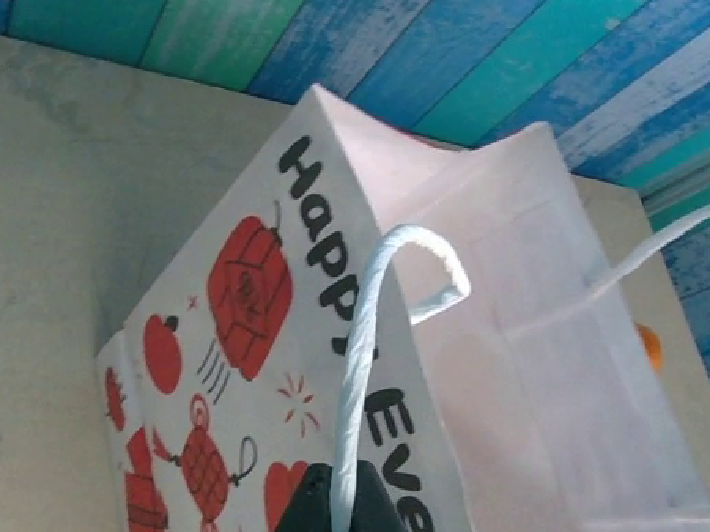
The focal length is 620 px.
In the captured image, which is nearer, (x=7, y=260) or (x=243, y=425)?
(x=243, y=425)

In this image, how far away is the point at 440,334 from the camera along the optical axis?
0.265m

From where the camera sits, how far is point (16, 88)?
401 millimetres

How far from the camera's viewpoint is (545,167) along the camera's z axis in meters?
0.223

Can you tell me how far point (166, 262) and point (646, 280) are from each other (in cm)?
62.6

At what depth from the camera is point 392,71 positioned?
565 millimetres

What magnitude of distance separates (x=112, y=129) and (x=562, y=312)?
0.342 m

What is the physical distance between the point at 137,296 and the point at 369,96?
1.015 feet

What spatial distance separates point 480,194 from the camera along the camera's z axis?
235 millimetres

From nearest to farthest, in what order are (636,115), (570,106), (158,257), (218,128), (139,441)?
(139,441), (158,257), (218,128), (570,106), (636,115)

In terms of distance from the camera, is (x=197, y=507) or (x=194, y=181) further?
(x=194, y=181)

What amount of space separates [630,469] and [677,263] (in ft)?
2.581

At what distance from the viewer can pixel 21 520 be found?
30.6cm

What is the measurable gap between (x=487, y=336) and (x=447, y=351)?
2.3 cm

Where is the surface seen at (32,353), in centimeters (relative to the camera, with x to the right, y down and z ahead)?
(-18.4, 5.0, 34.2)

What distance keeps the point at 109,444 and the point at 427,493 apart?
0.859ft

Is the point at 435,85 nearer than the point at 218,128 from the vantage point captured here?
No

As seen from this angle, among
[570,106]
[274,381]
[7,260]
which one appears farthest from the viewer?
[570,106]

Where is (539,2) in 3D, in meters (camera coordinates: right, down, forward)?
(0.155, -0.222, 0.525)

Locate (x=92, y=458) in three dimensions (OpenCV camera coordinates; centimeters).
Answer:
(-14.8, 10.9, 33.8)

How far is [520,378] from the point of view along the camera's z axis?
235 millimetres

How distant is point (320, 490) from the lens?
80 millimetres

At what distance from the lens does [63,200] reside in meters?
0.390
